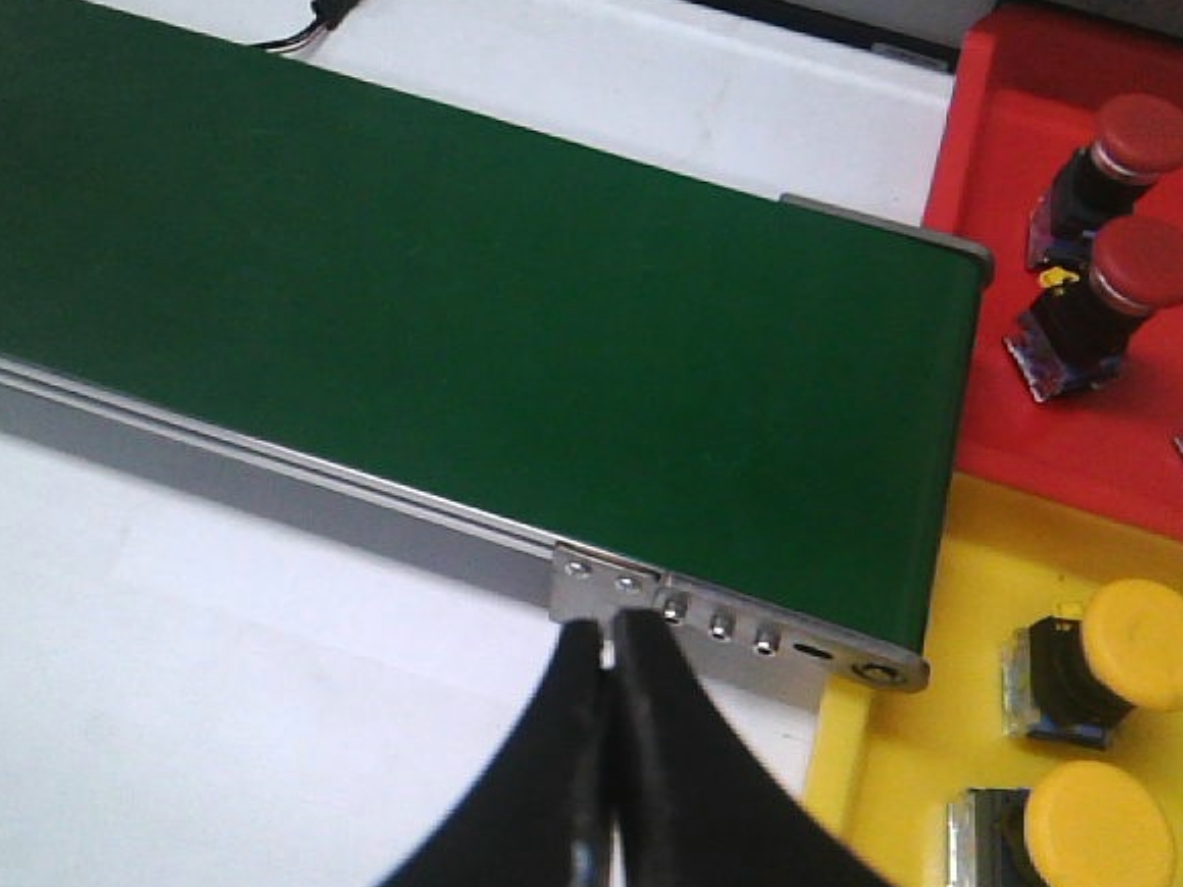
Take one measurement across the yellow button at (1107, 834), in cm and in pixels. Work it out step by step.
Real size ≈ 3.6 cm
Edge pixels: (1044, 880), (1153, 802)
Size in the image = √((1153 − 1044)² + (880 − 802)²) = 134 px
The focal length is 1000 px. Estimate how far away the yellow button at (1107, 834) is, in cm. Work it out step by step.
Distance = focal length × real size / size in the image = 1000 × 3.6 / 134 = 26.9 cm
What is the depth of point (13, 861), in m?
0.31
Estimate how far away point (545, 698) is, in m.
0.09
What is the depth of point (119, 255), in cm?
33.4
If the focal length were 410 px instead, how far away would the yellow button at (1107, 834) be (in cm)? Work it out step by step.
Distance = focal length × real size / size in the image = 410 × 3.6 / 134 = 11.0 cm
